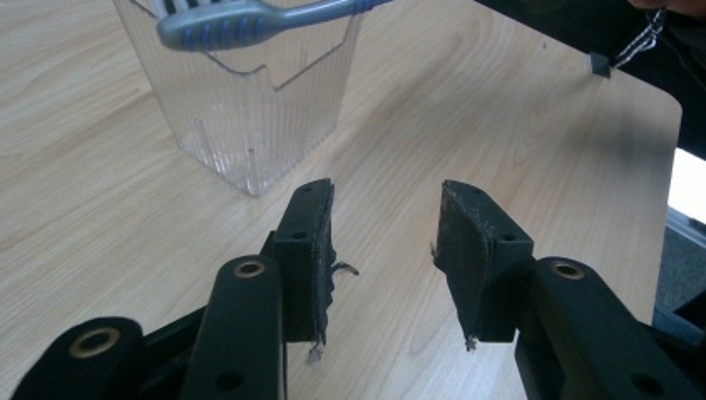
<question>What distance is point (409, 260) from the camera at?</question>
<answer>Approximately 24.2 cm</answer>
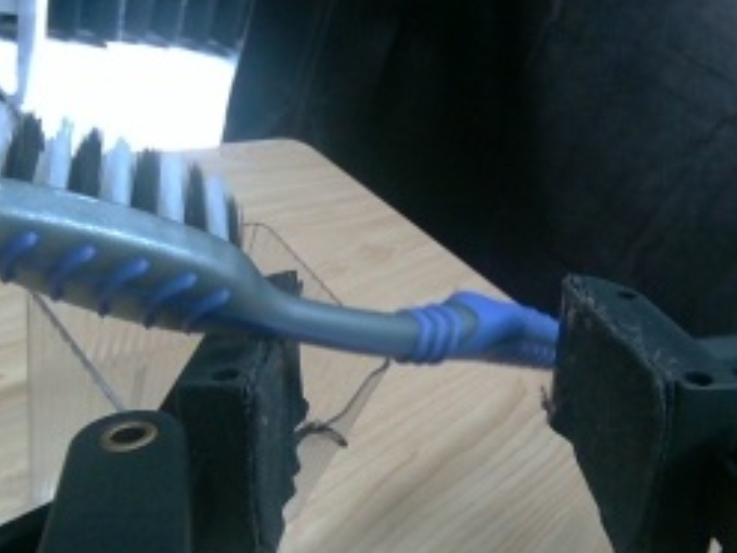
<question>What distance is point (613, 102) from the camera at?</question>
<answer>Approximately 124.6 cm</answer>
